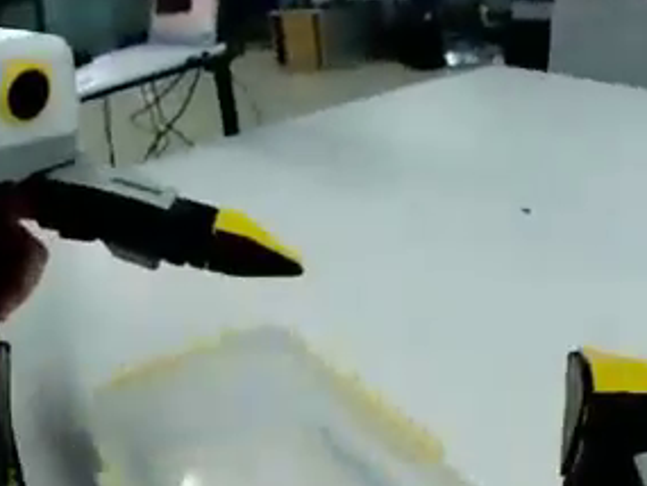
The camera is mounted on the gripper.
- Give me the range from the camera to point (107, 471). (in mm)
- 238 mm.
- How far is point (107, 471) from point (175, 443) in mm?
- 44 mm.
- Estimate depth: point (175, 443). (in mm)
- 259 mm.
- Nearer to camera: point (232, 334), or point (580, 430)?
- Point (580, 430).
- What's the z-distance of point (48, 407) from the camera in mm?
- 278 mm.
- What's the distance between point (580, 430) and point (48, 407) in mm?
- 314 mm.
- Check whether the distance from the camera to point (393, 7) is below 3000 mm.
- No.
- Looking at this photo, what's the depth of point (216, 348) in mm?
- 331 mm.
